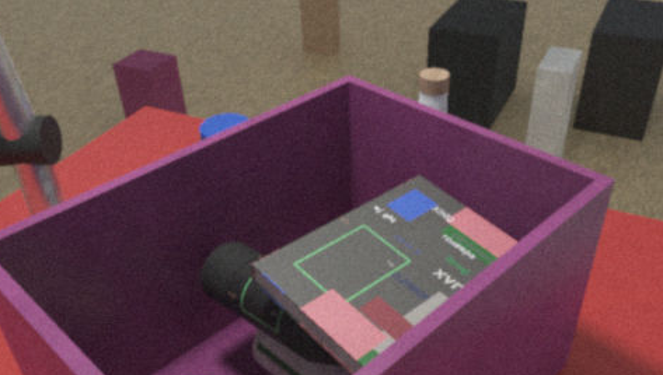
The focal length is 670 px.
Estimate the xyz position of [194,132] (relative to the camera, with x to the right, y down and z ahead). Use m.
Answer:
(-0.220, -0.088, 1.086)

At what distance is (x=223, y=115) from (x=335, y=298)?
1.424 feet

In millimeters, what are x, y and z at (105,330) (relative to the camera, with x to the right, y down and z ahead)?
(-203, 129, 598)

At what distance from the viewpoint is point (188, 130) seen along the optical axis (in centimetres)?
109.0

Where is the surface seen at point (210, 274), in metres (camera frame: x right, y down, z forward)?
(-0.110, 0.080, 0.611)

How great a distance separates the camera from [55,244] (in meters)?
0.530

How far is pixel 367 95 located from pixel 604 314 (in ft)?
1.140

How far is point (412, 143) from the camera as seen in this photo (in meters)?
0.671

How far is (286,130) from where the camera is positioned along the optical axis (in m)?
0.666

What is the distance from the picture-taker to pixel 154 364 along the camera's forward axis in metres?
0.657

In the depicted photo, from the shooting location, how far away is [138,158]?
102.2 centimetres

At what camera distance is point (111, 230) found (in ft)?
1.845

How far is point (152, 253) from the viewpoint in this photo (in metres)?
0.603

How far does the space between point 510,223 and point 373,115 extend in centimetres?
18.2

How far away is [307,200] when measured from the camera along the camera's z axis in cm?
72.9
